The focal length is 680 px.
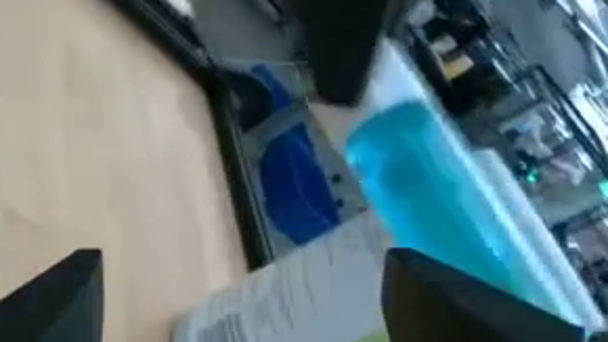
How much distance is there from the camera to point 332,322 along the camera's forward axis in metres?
0.360

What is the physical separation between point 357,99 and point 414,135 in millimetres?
14

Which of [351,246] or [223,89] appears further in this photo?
[223,89]

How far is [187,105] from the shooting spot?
0.648 meters

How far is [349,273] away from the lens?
36.4cm

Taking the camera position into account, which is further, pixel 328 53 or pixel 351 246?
pixel 351 246

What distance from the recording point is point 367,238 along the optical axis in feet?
1.218

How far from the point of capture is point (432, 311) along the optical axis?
0.307ft

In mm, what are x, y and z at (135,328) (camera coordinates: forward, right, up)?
(383, -98, -91)

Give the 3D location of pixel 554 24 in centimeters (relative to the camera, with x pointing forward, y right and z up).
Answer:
(530.6, 177.4, 107.1)

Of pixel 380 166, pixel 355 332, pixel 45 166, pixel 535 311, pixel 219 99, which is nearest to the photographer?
pixel 535 311

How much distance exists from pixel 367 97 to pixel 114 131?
0.373 m

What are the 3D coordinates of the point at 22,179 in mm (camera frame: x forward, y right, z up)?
(360, -158, -5)

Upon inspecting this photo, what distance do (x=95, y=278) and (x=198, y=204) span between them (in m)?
0.461

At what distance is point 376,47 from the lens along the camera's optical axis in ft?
0.471

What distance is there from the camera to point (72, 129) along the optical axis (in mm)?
437

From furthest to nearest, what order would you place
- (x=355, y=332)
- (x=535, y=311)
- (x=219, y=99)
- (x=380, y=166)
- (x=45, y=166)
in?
1. (x=219, y=99)
2. (x=45, y=166)
3. (x=355, y=332)
4. (x=380, y=166)
5. (x=535, y=311)

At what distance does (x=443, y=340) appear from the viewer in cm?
9.1

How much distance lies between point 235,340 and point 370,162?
10.20 inches

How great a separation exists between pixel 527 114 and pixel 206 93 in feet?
15.607

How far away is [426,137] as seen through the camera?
0.476 ft

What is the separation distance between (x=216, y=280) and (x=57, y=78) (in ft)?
0.621
